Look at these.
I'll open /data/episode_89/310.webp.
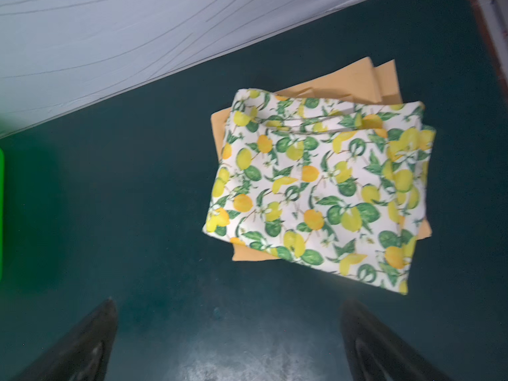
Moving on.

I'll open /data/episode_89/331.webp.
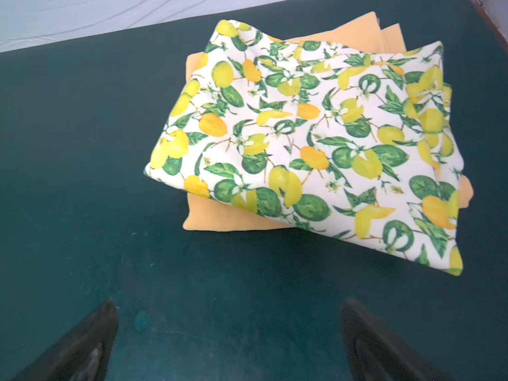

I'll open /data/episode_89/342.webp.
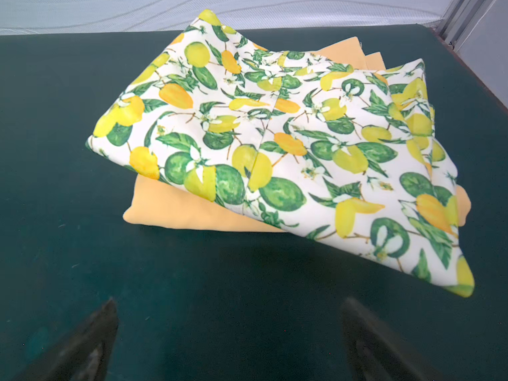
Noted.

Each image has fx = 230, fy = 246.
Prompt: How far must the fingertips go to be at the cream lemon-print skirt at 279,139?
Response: roughly 0.104 meters

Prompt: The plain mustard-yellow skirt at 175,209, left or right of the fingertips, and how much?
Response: left by 0.035 meters

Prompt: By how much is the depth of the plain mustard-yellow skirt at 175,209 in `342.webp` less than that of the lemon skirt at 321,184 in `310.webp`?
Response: 0.108 meters

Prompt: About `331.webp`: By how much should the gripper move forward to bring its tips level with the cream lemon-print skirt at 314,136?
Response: roughly 0.126 meters

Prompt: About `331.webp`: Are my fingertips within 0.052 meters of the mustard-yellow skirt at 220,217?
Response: no

